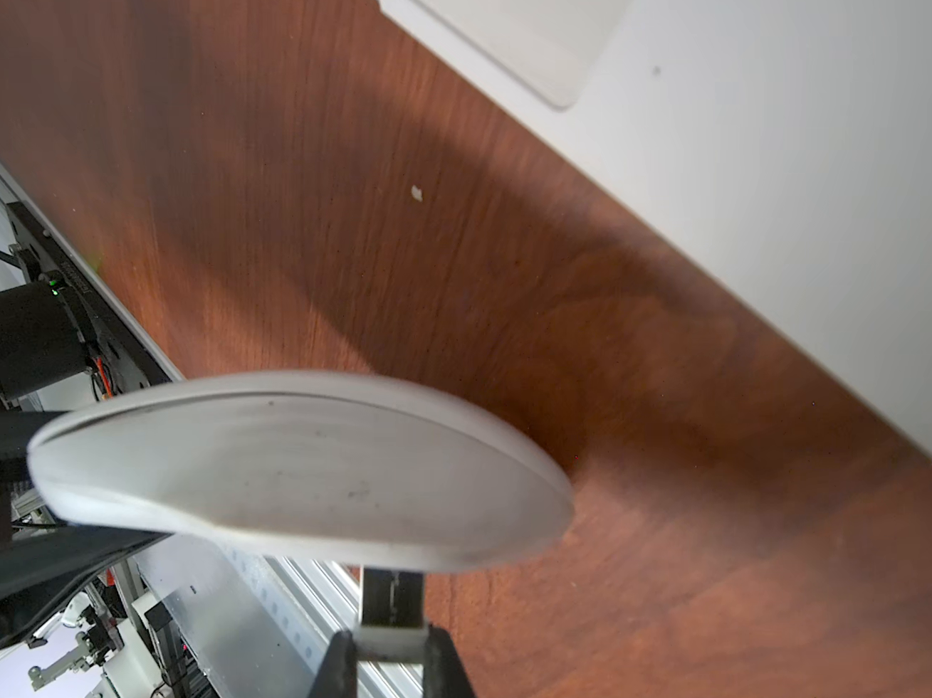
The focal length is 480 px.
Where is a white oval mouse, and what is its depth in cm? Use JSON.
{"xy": [302, 464], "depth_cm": 8.3}
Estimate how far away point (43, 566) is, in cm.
10.0
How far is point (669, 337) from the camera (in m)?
0.087
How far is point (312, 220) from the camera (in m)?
0.139
